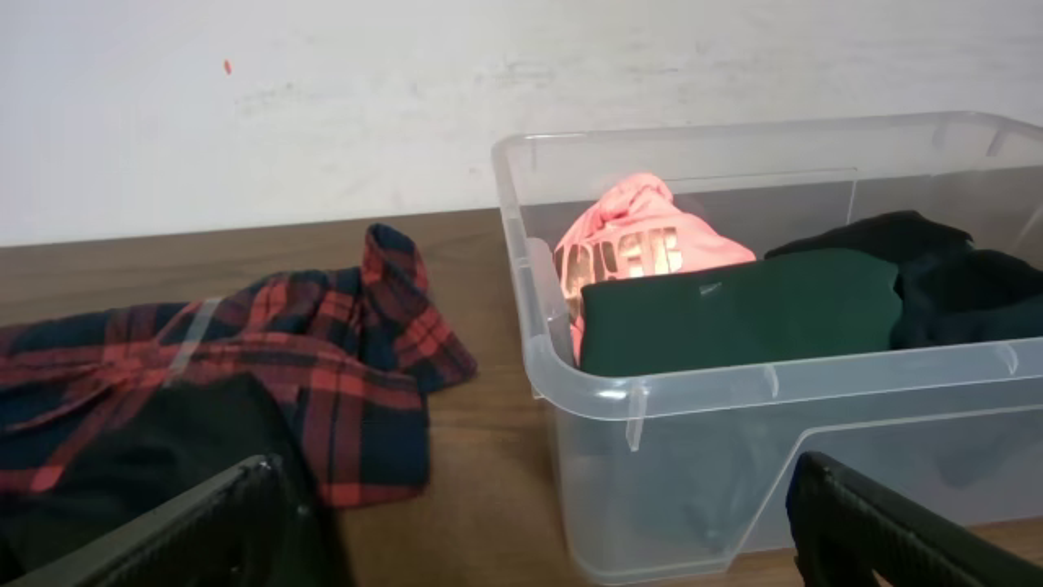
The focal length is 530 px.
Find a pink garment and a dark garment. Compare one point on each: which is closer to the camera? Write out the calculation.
Pink garment: pixel (631, 238), depth ≈ 36.8 cm
Dark garment: pixel (794, 307), depth ≈ 27.7 cm
Comparison: 27.7 < 36.8
Answer: dark garment
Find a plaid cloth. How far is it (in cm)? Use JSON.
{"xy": [338, 335], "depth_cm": 33.6}
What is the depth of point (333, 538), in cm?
26.7
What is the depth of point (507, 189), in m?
0.289
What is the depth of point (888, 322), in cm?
25.8
